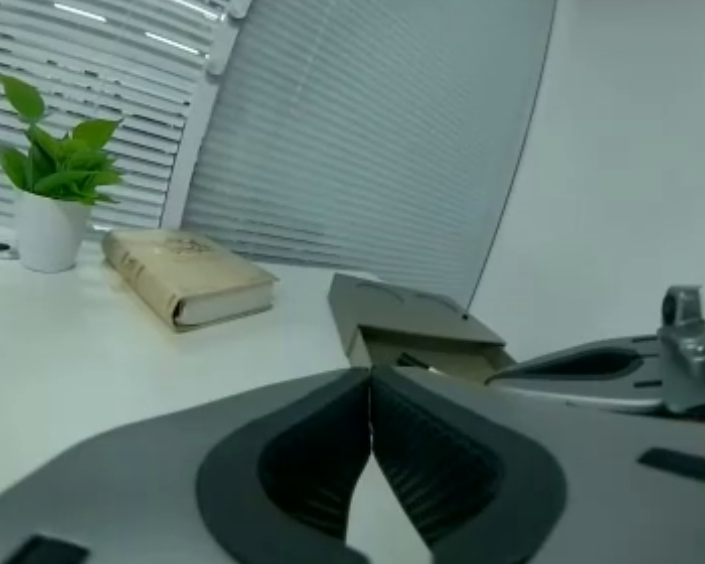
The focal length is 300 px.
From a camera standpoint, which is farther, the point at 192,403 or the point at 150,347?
the point at 150,347

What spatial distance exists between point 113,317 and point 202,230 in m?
0.28

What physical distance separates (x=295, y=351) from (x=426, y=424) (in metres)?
0.28

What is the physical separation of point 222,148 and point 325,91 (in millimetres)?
235

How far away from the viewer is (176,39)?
34.9 centimetres

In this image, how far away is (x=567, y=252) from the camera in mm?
976

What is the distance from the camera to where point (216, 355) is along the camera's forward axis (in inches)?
11.63

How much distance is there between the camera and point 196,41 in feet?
1.20

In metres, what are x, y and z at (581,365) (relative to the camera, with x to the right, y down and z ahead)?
(0.148, 0.060, 0.170)

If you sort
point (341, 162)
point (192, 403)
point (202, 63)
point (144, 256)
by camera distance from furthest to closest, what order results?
point (341, 162) > point (202, 63) > point (144, 256) > point (192, 403)

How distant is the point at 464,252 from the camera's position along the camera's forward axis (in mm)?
1033

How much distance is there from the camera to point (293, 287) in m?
0.54

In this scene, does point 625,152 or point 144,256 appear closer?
point 144,256

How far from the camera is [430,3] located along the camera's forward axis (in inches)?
21.67

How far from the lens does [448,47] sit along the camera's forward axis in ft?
2.09

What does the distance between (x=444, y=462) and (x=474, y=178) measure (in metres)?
0.99

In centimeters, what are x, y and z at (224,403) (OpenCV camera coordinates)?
(-3.8, 3.7, 8.6)

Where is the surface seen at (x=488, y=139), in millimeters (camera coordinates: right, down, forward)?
(455, -465, 879)

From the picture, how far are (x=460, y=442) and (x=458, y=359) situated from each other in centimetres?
38.1

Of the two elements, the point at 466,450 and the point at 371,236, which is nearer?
the point at 466,450

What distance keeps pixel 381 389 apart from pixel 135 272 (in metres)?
0.35

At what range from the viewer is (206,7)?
0.34m

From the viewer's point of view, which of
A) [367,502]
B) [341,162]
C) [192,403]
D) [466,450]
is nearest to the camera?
[466,450]
